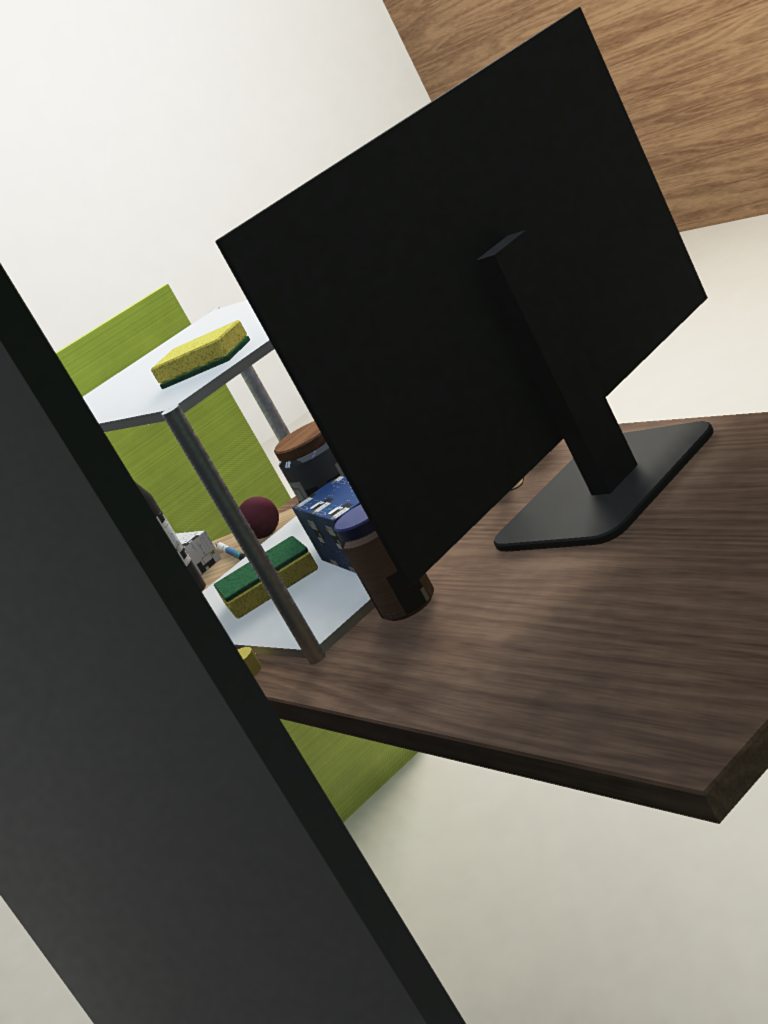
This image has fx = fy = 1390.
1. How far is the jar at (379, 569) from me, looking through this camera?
1.37 metres.
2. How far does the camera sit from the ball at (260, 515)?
About 1.82 metres from the camera.
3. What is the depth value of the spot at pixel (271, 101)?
Maybe 5.03 metres.
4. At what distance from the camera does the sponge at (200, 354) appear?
I'd say 1.40 metres.
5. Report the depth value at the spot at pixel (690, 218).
The depth is 4.74 metres.
